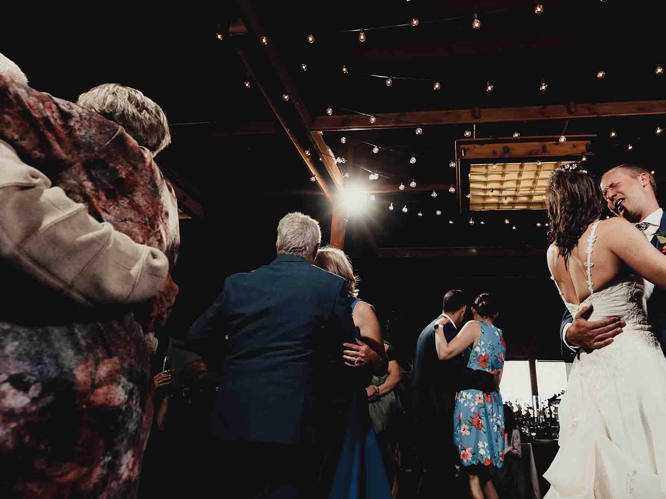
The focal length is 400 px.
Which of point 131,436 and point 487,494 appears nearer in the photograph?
point 131,436

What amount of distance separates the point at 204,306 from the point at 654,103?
7271 mm

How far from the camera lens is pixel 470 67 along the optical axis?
159 inches

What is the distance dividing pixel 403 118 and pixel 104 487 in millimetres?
4174

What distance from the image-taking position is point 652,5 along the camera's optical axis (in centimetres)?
314

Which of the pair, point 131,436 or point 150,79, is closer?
point 131,436

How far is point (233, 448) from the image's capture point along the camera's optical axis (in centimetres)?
149

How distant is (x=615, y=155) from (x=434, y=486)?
4.36 m

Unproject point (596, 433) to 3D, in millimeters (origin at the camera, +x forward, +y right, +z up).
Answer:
(1391, 946, -659)

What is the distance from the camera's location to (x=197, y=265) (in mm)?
7666

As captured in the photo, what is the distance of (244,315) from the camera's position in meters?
1.68

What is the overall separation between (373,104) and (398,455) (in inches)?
167

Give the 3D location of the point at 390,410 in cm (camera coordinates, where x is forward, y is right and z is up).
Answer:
(413, 61, -167)

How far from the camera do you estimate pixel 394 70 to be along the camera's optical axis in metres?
4.10

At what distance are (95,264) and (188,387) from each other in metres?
3.64

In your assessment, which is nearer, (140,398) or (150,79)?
(140,398)

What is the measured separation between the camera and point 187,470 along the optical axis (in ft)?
12.3

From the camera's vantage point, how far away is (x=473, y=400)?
11.9ft

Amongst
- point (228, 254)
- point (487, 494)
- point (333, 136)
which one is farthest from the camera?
point (228, 254)

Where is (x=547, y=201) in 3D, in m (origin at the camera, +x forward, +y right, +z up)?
(1.96, 1.07, 0.24)

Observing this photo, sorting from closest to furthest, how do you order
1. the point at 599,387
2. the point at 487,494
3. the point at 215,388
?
1. the point at 599,387
2. the point at 487,494
3. the point at 215,388

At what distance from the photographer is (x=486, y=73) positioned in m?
4.09

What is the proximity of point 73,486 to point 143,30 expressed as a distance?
150 inches
